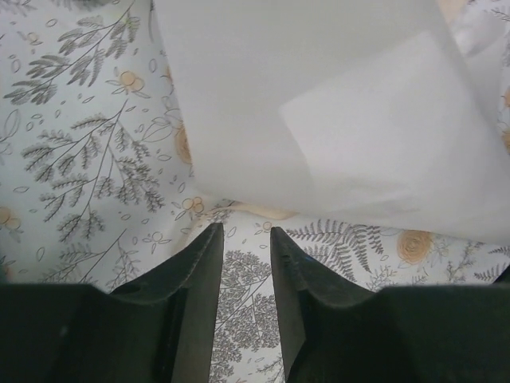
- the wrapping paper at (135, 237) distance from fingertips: 13.9 cm
